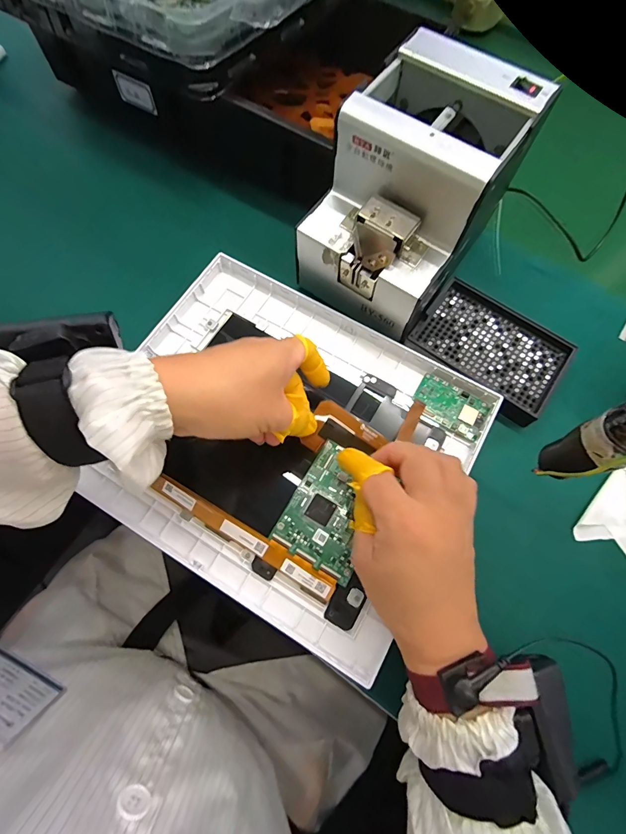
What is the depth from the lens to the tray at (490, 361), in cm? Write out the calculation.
Edges: (422, 314), (553, 390)
Physical size across the view ≈ 14.5 cm
Size in pixels = sqrt((553 - 422)^2 + (390 - 314)^2) = 151 px
Focal length ≈ 370 px
Distance = focal length * physical size / size in pixels = 370 * 14.5 / 151 = 35.5 cm
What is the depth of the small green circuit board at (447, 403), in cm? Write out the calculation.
Edges: (417, 388), (483, 423)
Physical size across the view ≈ 6.7 cm
Size in pixels = sqrt((483 - 417)^2 + (423 - 388)^2) = 75 px
Distance = focal length * physical size / size in pixels = 370 * 6.7 / 75 = 33.1 cm
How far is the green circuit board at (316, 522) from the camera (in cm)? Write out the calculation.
Edges: (331, 440), (332, 577)
Physical size across the view ≈ 10.9 cm
Size in pixels = sqrt((332 - 331)^2 + (577 - 440)^2) = 137 px
Distance = focal length * physical size / size in pixels = 370 * 10.9 / 137 = 29.4 cm
